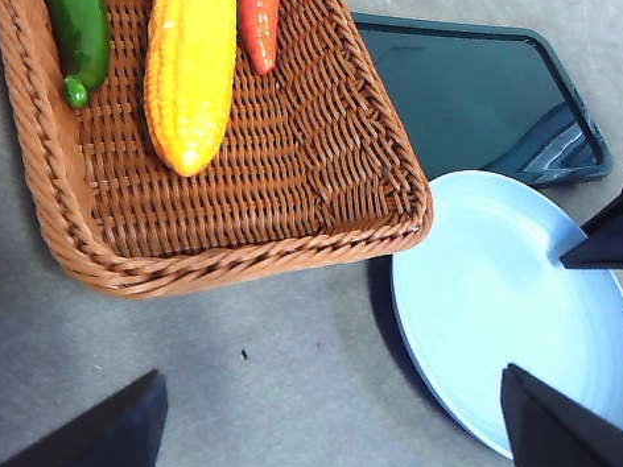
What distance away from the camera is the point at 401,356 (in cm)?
35.4

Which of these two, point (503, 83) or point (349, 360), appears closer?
point (349, 360)

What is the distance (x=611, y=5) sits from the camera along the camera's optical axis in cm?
71.4

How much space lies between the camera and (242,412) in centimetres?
29.9

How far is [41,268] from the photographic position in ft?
0.95

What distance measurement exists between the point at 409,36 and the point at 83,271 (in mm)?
363

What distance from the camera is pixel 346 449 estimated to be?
31.3 cm

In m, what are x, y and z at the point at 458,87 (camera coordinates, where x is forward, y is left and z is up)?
(0.496, -0.122, 0.122)

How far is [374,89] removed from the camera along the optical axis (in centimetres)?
35.2

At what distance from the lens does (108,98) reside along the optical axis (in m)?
0.34

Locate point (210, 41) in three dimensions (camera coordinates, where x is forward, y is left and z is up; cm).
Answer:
(32.0, 5.3, 10.1)

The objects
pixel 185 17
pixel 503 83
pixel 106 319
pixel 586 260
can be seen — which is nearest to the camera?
pixel 106 319

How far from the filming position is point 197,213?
324mm

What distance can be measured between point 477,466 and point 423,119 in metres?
0.25

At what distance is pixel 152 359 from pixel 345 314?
113 millimetres

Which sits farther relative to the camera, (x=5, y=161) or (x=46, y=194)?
(x=5, y=161)

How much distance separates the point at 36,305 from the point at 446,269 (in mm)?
246

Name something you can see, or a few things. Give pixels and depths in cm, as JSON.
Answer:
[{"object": "grey table", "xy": [64, 359], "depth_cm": 27.6}, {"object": "plate", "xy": [498, 305], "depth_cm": 40.5}, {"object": "basket", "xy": [353, 174], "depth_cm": 35.2}, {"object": "cucumber", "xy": [73, 4], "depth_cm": 32.0}, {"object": "dark tray", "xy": [471, 95], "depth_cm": 50.0}]
